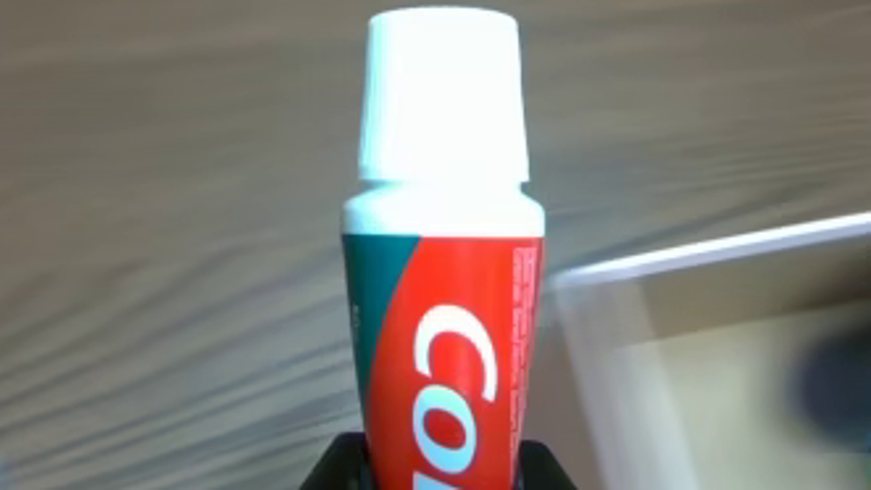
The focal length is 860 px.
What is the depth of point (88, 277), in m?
0.300
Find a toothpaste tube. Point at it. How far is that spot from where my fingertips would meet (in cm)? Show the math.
Where the fingertips would meet: pixel (438, 474), depth ≈ 9.5 cm
Toothpaste tube: pixel (440, 222), depth ≈ 7.9 cm
Ahead = object depth - fingertip depth = 7.9 - 9.5 = -1.6 cm
Right of the fingertips ≈ 0.0 cm
Down from the fingertips ≈ -2.9 cm
Total distance = √(ahead² + right² + down²) = √((-1.6)² + 0.0² + (-2.9)²) = 3.3 cm
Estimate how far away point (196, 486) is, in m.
0.275
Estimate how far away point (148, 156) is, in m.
0.323
